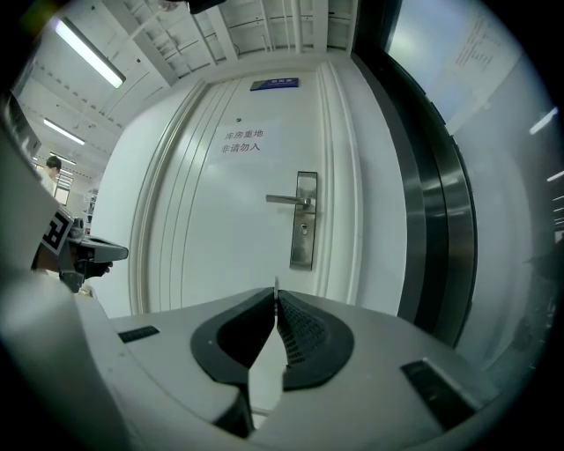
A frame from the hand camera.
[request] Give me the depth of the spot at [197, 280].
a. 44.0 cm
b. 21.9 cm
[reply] a
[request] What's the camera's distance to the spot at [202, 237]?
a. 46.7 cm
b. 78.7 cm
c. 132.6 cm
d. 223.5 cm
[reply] a
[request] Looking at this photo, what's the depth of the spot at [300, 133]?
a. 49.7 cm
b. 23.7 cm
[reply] a
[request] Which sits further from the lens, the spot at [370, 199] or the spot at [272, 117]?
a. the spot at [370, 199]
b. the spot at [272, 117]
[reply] b
